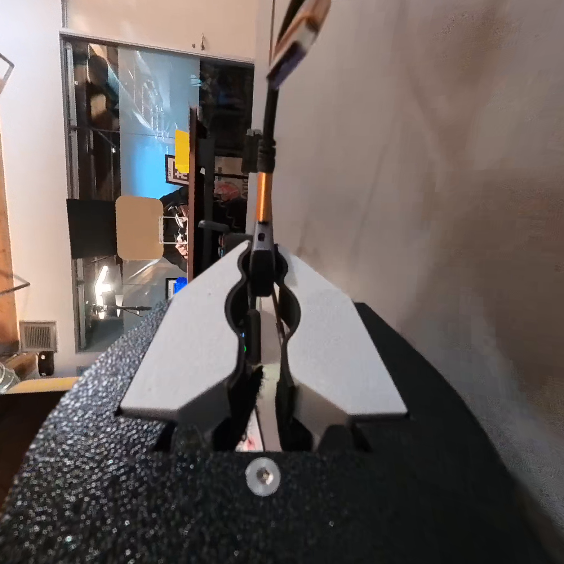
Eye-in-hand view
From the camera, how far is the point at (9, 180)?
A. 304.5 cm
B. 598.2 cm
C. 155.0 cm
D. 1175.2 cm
A. 304.5 cm

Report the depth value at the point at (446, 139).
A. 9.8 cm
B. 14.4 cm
A. 9.8 cm

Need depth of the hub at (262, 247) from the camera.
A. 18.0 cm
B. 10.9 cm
B. 10.9 cm

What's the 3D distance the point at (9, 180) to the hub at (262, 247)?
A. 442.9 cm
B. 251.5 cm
A. 442.9 cm

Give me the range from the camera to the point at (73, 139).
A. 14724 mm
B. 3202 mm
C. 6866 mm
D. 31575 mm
B. 3202 mm

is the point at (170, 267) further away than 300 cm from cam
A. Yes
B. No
A. Yes

